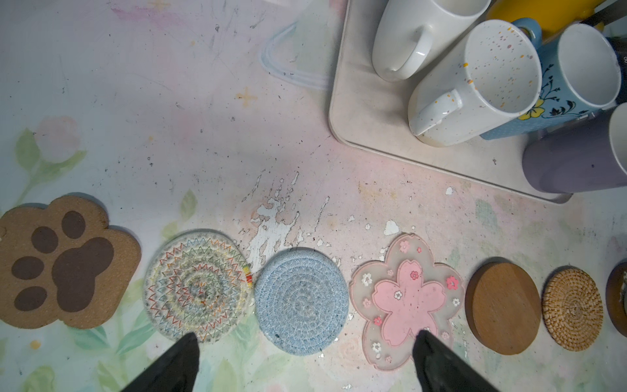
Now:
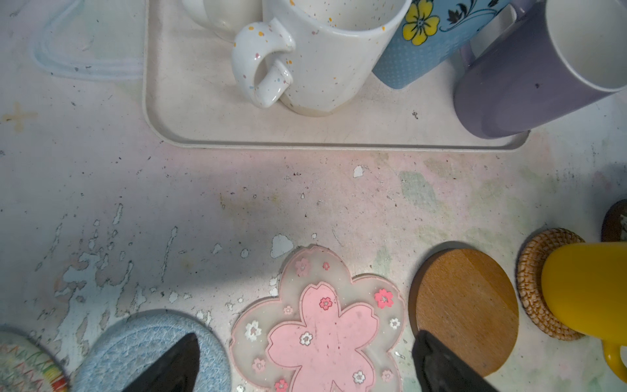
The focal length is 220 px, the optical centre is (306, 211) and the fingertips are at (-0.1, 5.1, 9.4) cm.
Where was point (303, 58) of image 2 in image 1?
[460, 115]
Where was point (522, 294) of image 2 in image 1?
[545, 309]
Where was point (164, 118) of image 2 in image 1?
[334, 121]
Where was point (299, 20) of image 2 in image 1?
[475, 98]
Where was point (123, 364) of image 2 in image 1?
[288, 276]
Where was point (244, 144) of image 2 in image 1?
[381, 152]
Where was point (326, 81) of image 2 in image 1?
[464, 130]
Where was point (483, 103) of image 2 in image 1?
[546, 166]
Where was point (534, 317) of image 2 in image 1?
[550, 327]
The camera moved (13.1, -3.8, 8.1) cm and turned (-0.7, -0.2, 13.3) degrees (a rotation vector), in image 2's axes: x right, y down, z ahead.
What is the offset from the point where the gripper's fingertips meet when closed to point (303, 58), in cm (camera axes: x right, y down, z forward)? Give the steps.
In image 1: (460, 115)
Lens distortion: small
Without the rotation = (460, 115) rotated by (0.7, 0.2, -13.3) degrees = (435, 78)
Shift in x = 435 - 303 = 132 px
Pixels from centre = 435 - 306 = 129 px
Depth = (focal length * move right - pixels from centre * move ahead) / shift = (220 * 13.1 - 129 * 8.1) / 132 = (2882 - 1044.9) / 132 = 1837.1 / 132 = 13.9 cm
Right of the camera ~ -0.2 cm
Down from the camera ~ -9.0 cm
Offset = (right, down, depth) - fingertips = (-0.2, -9.0, 13.9) - (-0.1, 5.1, 9.4) = (-0.1, -14.1, 4.5) cm
Would closing now pinch that exact spot? no
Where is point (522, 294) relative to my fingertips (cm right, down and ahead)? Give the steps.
In image 1: (545, 309)
Lens distortion: small, but non-square pixels can throw off triangulation
Estimated depth ~ 22.4 cm
Right of the camera ~ 22.1 cm
Down from the camera ~ 7.8 cm
Offset = (right, down, depth) - fingertips = (22.1, 7.8, 22.4) - (-0.1, 5.1, 9.4) = (22.2, 2.7, 13.0) cm
Would closing now pinch that exact spot? no
